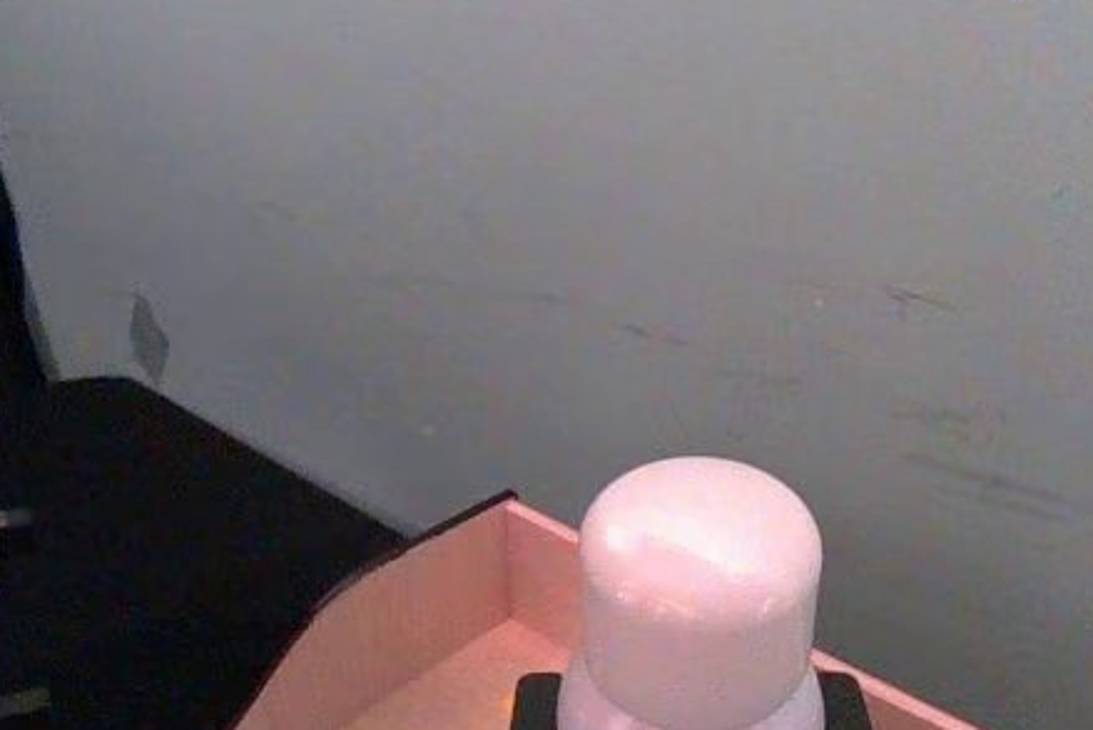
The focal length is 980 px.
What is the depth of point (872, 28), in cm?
31.3
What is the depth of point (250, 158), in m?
0.575
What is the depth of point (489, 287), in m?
0.479
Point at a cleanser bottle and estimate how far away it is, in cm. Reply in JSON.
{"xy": [688, 698], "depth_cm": 13.1}
